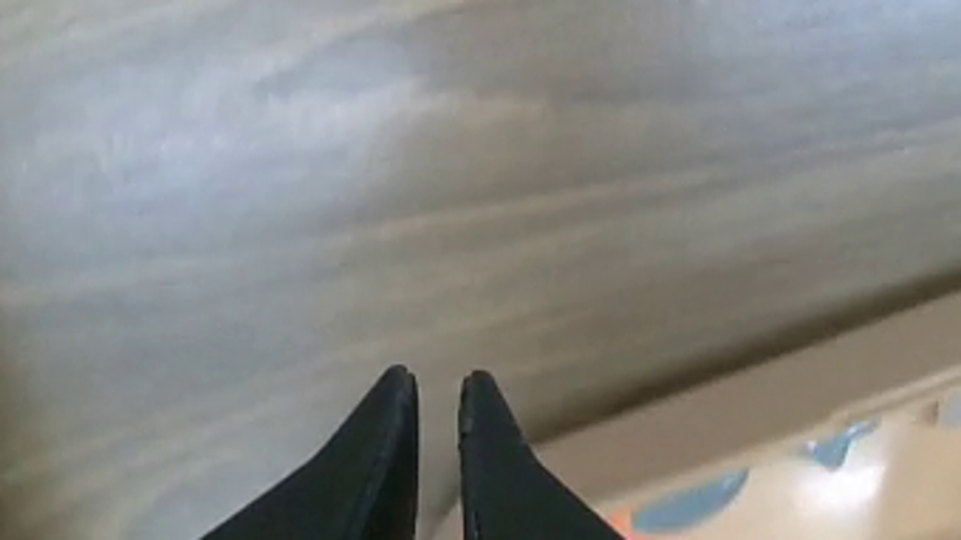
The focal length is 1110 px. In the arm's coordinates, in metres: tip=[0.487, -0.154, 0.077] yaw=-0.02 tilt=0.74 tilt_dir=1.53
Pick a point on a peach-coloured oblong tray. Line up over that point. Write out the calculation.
Peach-coloured oblong tray: at (931, 507)
Going straight down, the gripper lands at: (444, 313)
Gap right in the image ≈ 0.091 m
Gap up in the image ≈ -0.036 m
Image right, in the arm's axes = (cos(yaw), sin(yaw)) = (cos(-0.02), sin(-0.02)) = (1.000, -0.020)
Image up, in the arm's axes = (-sin(yaw), cos(yaw)) = (0.020, 1.000)
Move = gap right × image right + gap up × image up = 0.091 × (1.000, -0.020) + (-0.036) × (0.020, 1.000) = (0.090, -0.038) m
Goal = tip + move = (0.487, -0.154) + (0.090, -0.038) = (0.577, -0.192) m
Length of the move = √(0.090² + (-0.038)²) = 0.098 m
Already lined up (within 0.02 m)? 0.098 ≥ 0.02, so no
